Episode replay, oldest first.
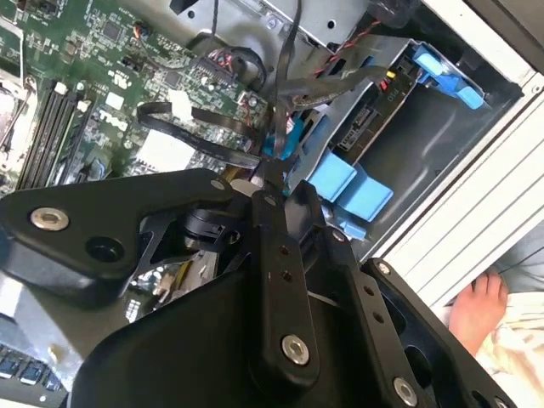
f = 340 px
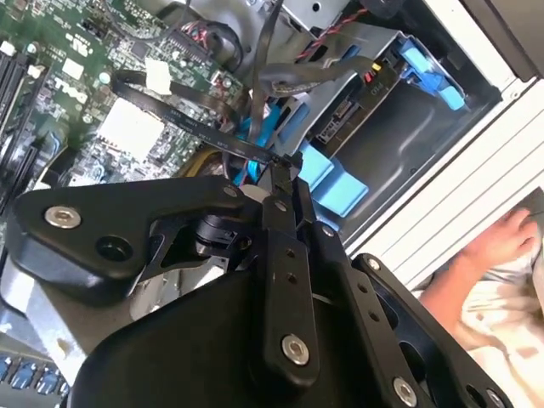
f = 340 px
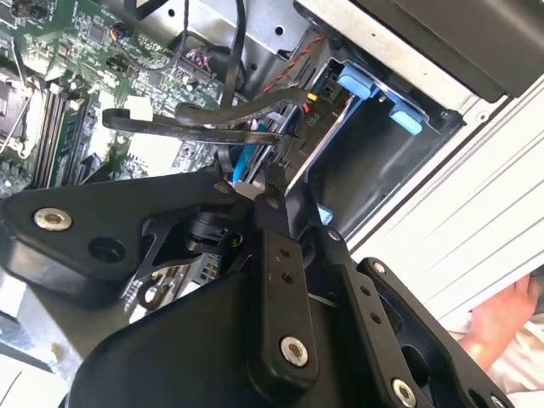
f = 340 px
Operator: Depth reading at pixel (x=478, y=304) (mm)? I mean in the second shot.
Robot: 722
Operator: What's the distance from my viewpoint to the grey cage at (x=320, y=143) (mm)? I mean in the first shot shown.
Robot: 217
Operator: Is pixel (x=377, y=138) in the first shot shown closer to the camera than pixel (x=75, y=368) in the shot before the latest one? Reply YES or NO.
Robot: NO.
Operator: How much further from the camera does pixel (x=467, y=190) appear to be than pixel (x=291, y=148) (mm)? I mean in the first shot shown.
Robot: 155
